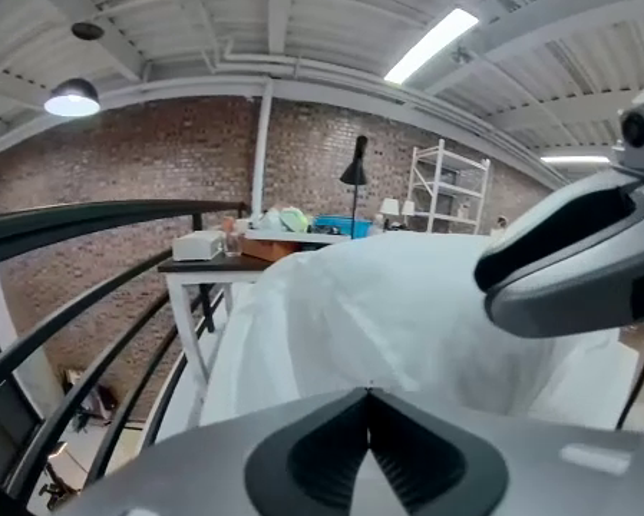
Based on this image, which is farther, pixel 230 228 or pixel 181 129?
pixel 181 129

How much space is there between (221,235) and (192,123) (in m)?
2.566

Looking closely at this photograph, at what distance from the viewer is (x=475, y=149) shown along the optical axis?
3.070 m

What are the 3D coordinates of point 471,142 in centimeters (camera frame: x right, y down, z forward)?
(244.9, -207.8, 299.6)

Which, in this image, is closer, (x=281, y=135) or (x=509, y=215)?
(x=281, y=135)

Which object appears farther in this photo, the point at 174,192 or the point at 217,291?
the point at 174,192

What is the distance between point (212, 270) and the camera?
2.448ft

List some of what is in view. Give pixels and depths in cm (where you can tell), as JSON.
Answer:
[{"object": "small white table", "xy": [207, 265], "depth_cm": 74.2}, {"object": "white shelf rack", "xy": [449, 185]}, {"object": "brick wall", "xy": [112, 164]}, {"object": "black lamp", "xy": [357, 166], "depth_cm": 88.8}]

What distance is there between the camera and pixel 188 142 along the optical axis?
2.508 metres

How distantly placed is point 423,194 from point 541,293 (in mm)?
3528

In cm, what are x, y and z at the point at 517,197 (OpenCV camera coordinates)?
(399.9, -142.7, 341.7)

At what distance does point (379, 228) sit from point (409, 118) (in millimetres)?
2660

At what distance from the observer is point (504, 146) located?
291.5cm

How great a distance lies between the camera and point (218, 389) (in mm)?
217

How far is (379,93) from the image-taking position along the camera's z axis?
2.444m

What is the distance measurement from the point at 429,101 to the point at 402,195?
138.7cm

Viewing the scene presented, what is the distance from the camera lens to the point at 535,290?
0.056 m

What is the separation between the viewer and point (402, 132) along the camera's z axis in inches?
113.13
